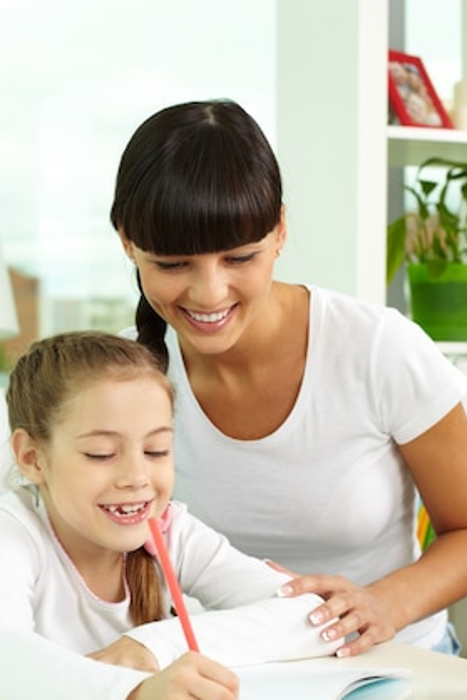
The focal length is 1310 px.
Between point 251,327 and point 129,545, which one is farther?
point 251,327

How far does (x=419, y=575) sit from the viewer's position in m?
1.43

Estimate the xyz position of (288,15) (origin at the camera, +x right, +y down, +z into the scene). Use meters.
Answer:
(0.13, -0.77, 3.04)

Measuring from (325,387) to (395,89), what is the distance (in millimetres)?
1416

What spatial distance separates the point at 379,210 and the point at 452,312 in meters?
0.33

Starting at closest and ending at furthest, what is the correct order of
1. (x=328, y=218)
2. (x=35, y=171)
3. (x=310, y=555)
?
(x=310, y=555) < (x=328, y=218) < (x=35, y=171)

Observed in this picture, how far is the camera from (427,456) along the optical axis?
1.56 m

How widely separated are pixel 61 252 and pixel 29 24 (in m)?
0.59

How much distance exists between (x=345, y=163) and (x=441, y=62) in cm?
93

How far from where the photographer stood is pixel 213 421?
63.8 inches

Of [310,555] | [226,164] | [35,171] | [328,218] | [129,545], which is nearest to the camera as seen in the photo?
[129,545]

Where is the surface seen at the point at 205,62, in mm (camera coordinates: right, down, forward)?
(-77, -770, 3542)

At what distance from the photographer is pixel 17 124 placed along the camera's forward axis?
11.1ft

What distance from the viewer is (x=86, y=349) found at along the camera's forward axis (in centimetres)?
125

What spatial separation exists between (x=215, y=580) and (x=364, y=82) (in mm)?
1660

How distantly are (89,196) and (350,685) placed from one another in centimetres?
259

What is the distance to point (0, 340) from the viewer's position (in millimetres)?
3302

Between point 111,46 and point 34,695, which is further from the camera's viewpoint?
point 111,46

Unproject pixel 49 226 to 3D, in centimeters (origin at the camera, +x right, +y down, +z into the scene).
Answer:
(-48, -32, 340)

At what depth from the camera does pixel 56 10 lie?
3427mm

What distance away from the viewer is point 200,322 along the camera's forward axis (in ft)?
4.79

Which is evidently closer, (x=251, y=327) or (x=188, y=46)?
(x=251, y=327)

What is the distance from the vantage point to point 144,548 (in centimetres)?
125
